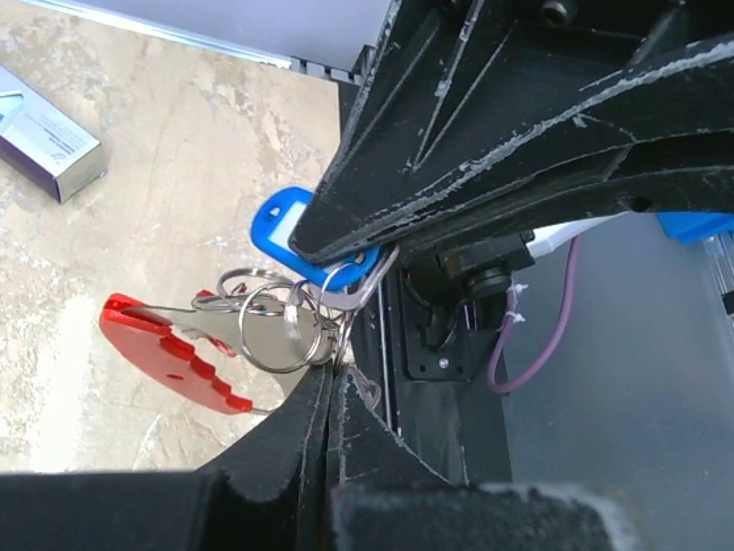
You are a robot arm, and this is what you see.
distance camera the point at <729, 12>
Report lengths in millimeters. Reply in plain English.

Relative to the camera, the point at <729, 12> sits at a depth of 88 millimeters.

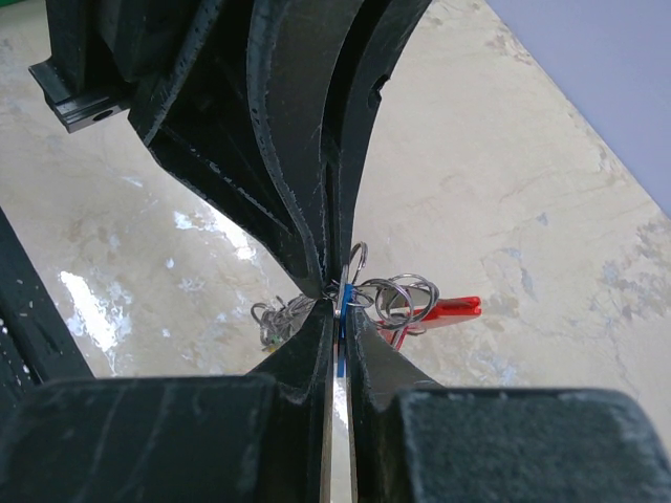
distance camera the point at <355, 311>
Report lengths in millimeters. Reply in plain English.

Relative to the camera, the point at <355, 311> sits at a depth of 127 millimeters.

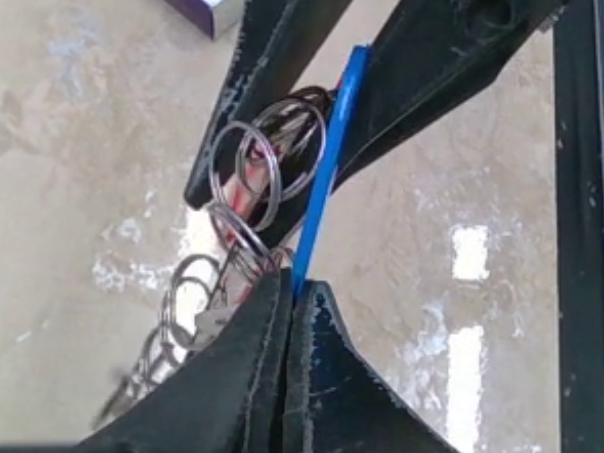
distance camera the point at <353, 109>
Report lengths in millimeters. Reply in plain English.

Relative to the camera, the point at <353, 109> sits at a depth of 154 millimeters.

